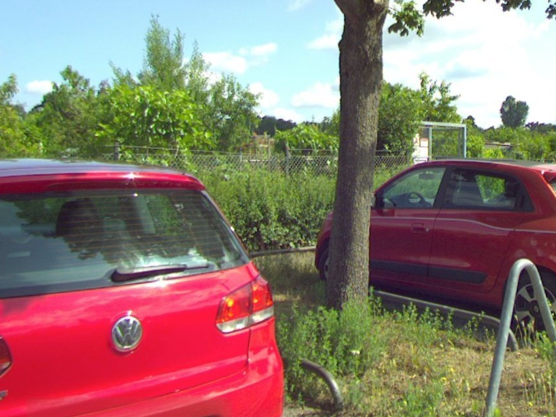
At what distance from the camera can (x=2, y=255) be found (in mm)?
4503

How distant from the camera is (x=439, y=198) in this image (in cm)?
640

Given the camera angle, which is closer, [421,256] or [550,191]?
[550,191]

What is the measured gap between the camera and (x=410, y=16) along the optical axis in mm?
4966

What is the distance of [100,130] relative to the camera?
1310cm

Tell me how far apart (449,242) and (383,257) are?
0.87 metres

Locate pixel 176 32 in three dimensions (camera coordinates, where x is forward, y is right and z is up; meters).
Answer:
(32.12, -5.04, 8.50)

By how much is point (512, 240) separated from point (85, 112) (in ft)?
48.6

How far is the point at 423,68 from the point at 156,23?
50.0ft

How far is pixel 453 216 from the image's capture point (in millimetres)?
6210

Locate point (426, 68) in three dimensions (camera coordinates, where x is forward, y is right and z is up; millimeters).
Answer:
(22920, 5428, 4876)

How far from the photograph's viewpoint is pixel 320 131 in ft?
43.4

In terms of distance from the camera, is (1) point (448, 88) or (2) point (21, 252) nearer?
(2) point (21, 252)

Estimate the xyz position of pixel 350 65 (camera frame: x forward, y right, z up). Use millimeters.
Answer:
(4990, 575, 1083)

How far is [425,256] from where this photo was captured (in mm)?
6464

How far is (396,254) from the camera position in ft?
22.2

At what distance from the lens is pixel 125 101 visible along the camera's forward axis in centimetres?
1329

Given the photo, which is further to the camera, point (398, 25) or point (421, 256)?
point (421, 256)

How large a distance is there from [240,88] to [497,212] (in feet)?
39.6

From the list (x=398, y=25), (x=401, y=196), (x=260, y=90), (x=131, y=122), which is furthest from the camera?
(x=260, y=90)

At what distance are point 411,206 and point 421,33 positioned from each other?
2.20 meters

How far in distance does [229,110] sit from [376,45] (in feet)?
39.9

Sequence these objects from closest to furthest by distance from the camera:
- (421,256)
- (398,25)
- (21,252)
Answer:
(21,252)
(398,25)
(421,256)
